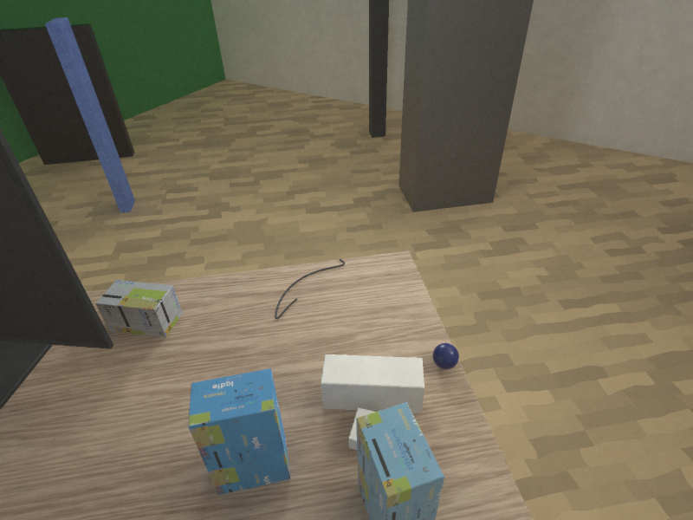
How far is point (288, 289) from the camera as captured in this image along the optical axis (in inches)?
35.95

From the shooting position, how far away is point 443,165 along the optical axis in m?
2.339

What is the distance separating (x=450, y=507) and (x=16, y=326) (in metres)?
0.674

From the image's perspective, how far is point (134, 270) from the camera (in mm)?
2155

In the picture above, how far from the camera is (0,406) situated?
0.714m

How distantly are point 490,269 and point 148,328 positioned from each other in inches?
64.44

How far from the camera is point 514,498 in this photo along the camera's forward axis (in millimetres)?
587

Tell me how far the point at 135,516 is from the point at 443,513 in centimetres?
39.7

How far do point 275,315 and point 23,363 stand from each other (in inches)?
17.08

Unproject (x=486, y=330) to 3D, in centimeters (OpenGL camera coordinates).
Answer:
(55.6, -28.0, -179.3)

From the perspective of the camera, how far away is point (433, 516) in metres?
0.507

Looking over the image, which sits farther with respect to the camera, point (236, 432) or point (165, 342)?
point (165, 342)

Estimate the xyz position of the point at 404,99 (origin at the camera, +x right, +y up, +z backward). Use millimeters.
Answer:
(303, 846, -2376)

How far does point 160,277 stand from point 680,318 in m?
2.234

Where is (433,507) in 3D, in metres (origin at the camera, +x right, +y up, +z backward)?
(0.095, -0.269, -0.492)

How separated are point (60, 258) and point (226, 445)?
0.319 m

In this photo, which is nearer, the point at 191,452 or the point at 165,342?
the point at 191,452

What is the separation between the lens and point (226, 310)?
2.874ft

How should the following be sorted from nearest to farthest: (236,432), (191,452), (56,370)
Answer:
(236,432)
(191,452)
(56,370)

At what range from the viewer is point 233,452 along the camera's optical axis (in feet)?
1.798

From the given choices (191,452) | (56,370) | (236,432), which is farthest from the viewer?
(56,370)

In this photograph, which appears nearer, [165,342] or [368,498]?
[368,498]

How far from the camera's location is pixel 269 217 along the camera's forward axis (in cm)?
249.1
